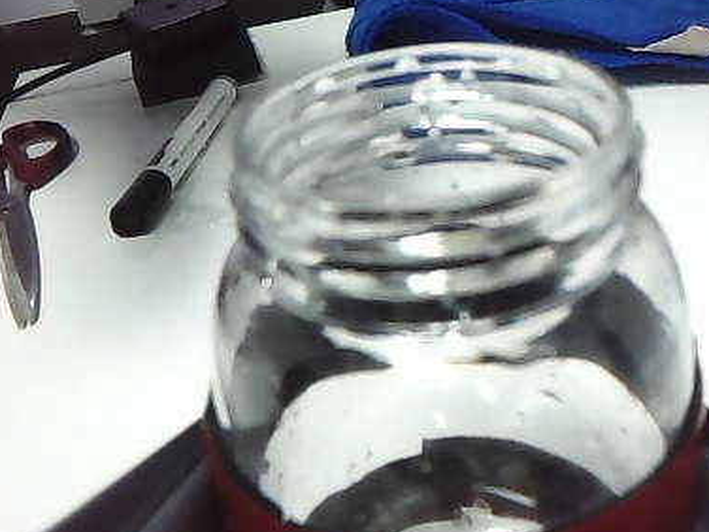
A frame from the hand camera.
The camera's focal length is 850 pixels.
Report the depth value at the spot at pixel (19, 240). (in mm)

364

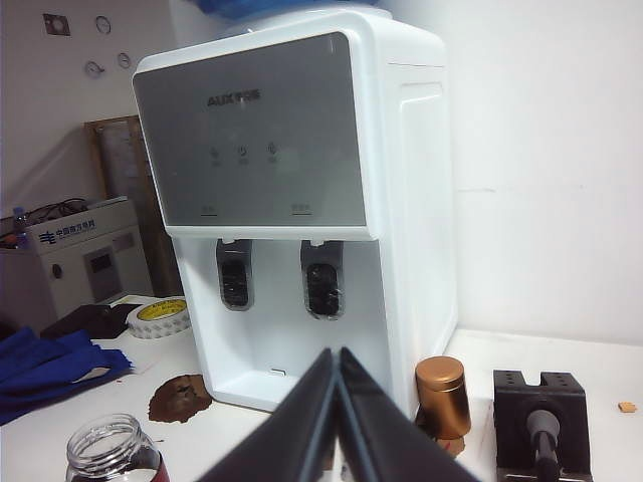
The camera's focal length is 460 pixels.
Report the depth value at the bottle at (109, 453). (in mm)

295

